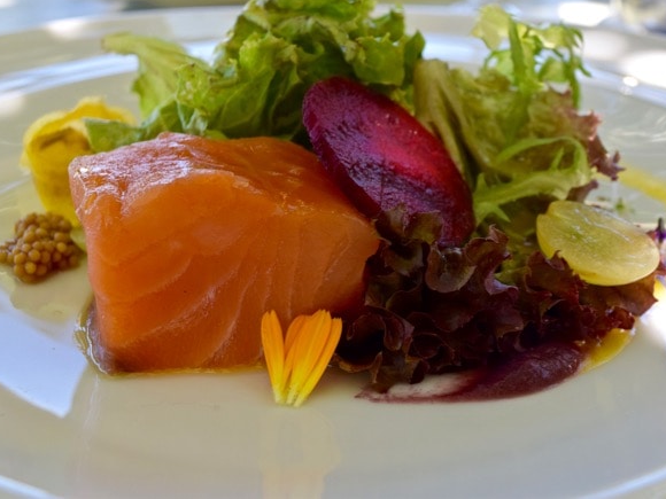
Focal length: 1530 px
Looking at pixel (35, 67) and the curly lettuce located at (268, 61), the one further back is pixel (35, 67).
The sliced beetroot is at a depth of 40.3cm.
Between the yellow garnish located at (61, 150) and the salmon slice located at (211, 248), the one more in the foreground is the salmon slice.
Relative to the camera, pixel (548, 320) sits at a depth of 38.5cm.
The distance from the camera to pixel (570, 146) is 44.0cm.
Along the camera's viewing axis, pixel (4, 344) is 36.9cm out.
